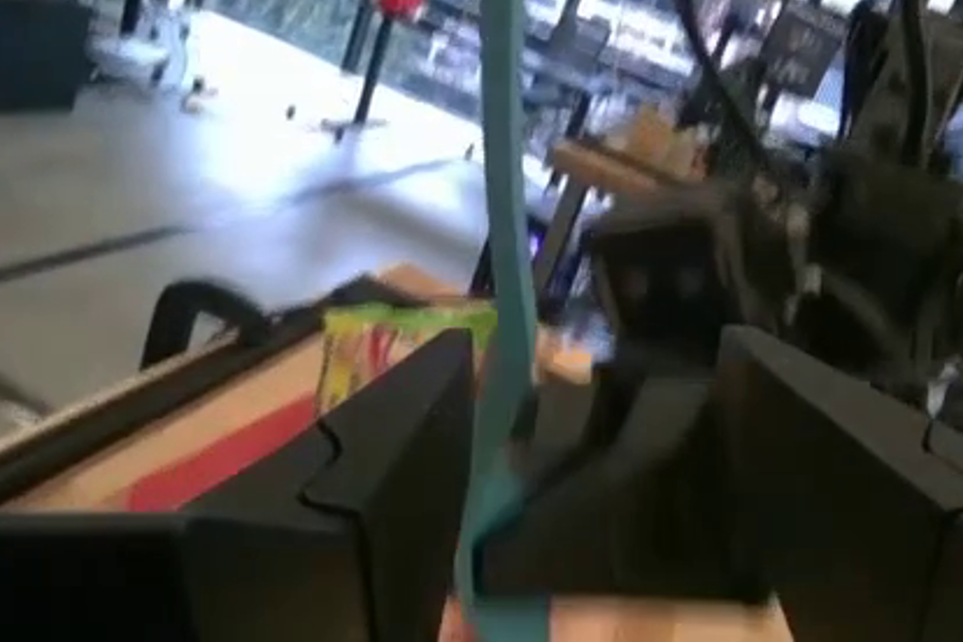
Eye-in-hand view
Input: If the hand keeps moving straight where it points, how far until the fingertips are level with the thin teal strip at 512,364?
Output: 1.3 cm
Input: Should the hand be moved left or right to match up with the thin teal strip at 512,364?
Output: left
